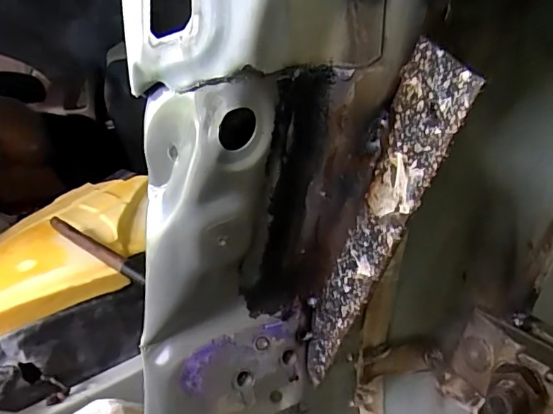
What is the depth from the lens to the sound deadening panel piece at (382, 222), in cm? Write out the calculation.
Opposite edges: (469, 69), (308, 372)
Actual size across the line of sight: about 16.8 cm
Apparent size = sqrt((469 - 308)^2 + (372 - 69)^2) = 343 px
Focal length: about 510 px
Depth = focal length * actual size / apparent size = 510 * 16.8 / 343 = 25.0 cm
